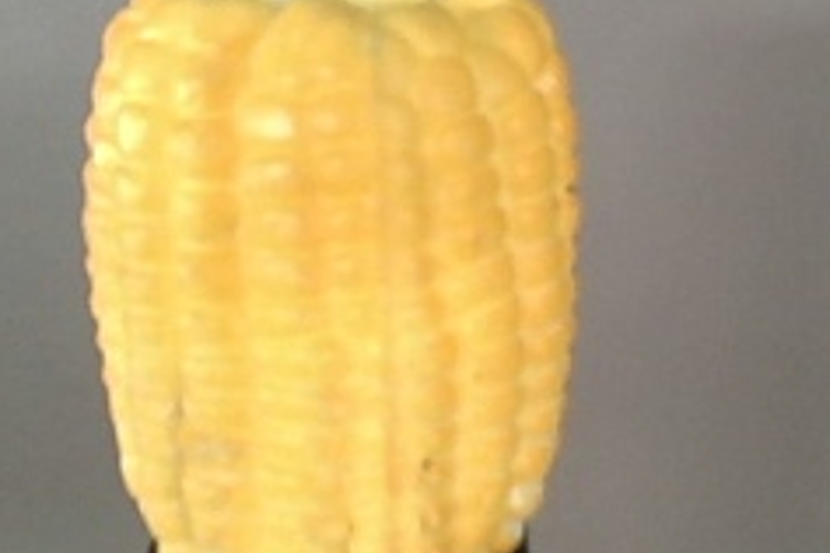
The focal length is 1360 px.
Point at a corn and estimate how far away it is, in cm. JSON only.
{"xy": [334, 138], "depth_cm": 12.2}
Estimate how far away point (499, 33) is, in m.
0.133
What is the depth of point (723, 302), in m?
0.385
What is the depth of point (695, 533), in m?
0.398
